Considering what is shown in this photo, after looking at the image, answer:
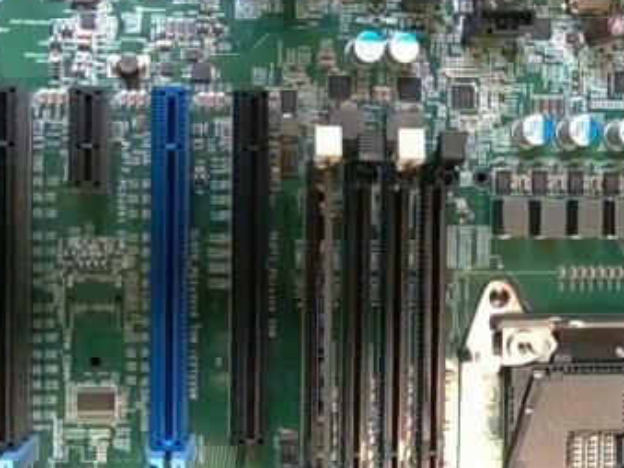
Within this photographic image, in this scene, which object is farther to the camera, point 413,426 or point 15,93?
point 413,426

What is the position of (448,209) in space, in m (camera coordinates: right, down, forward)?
(0.036, -0.007, 0.197)

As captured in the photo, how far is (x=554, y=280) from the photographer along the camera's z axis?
20.2 centimetres

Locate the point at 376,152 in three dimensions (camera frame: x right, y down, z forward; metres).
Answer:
(0.015, -0.020, 0.176)

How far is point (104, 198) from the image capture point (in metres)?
0.18

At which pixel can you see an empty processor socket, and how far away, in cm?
(589,457), 20.3 cm

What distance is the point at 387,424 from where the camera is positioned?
0.638ft

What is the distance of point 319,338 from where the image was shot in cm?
19.2

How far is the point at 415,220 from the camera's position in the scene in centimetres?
19.3

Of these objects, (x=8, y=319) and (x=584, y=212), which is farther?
(x=584, y=212)

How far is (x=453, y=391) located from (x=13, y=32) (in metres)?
0.15

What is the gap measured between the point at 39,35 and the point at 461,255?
0.409ft

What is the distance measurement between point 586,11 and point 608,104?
2.6 centimetres

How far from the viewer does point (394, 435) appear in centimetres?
19.5

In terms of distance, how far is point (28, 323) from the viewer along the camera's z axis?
0.18 meters

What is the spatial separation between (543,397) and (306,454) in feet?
0.22

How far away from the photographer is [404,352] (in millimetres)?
194
